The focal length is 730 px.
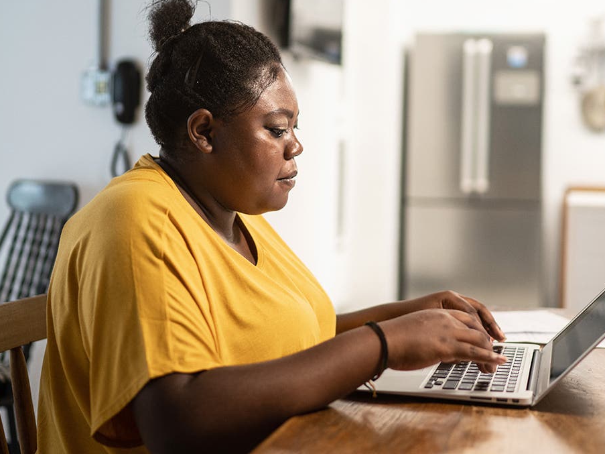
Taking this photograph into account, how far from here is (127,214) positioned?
928mm

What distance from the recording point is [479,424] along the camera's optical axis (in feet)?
2.82

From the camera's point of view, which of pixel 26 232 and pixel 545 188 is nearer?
pixel 26 232

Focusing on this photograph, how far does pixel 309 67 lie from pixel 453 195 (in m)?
1.75

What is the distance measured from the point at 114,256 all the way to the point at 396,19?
13.6 feet

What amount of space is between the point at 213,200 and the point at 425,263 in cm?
366

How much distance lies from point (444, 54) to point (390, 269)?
1.39 metres

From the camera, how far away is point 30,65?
2.54 m

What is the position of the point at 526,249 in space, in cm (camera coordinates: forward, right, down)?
(449, 140, 14)

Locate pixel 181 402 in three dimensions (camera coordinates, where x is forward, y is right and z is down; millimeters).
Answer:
(834, -136, 197)

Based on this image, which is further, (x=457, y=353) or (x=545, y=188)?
(x=545, y=188)

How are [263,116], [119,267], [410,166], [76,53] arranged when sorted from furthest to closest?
[410,166] → [76,53] → [263,116] → [119,267]

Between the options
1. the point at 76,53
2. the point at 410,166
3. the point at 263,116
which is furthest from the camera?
the point at 410,166

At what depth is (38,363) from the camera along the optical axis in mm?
2567

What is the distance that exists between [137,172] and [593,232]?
3.06m

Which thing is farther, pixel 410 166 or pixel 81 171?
pixel 410 166

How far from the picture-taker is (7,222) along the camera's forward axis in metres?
2.55

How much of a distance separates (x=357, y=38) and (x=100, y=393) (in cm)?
376

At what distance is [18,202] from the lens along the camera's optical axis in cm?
250

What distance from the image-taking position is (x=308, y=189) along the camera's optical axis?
317 cm

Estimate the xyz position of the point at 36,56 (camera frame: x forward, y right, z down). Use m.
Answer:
(2.53, -0.90, -0.58)

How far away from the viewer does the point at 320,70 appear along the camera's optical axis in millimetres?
3361

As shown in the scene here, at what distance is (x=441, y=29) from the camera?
5010 millimetres
